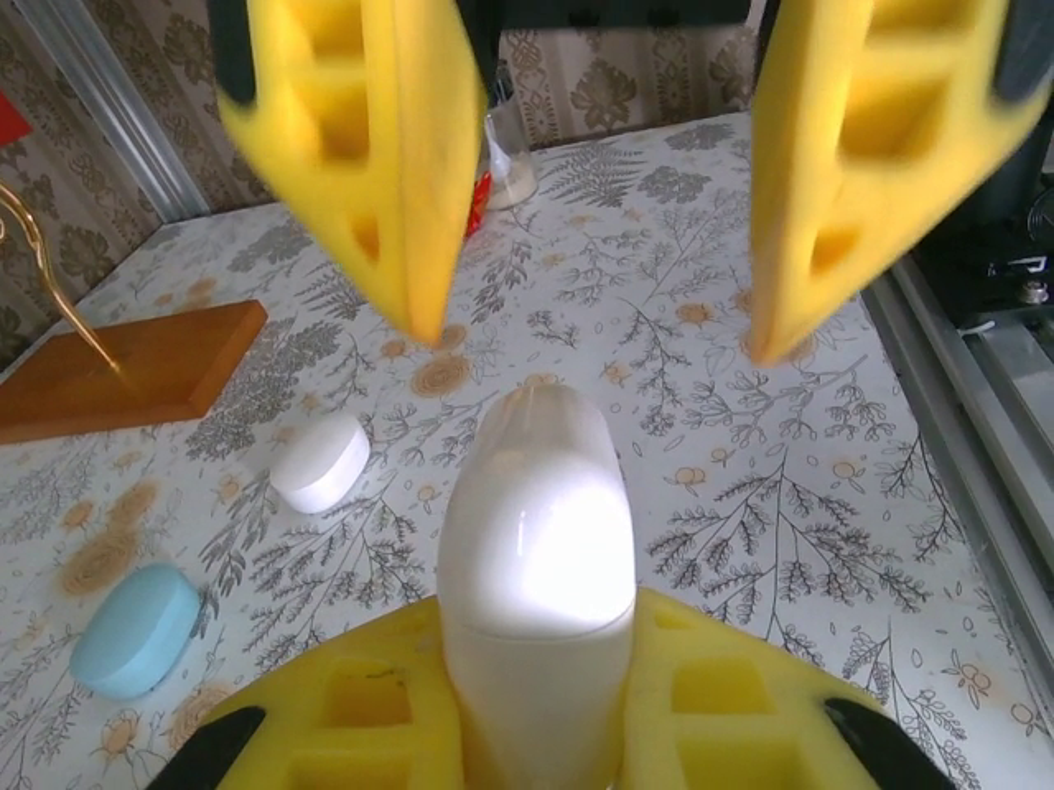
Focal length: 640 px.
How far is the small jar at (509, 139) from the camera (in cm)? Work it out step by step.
Real span ≈ 11.2 cm
Opposite edges: (506, 63), (513, 204)
Apparent span = √((513 - 506)² + (204 - 63)²) = 141 px
Distance = focal length · real span / apparent span = 640 · 11.2 / 141 = 50.8 cm
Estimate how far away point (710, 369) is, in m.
0.354
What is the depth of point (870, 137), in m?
0.078
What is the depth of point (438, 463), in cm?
35.2
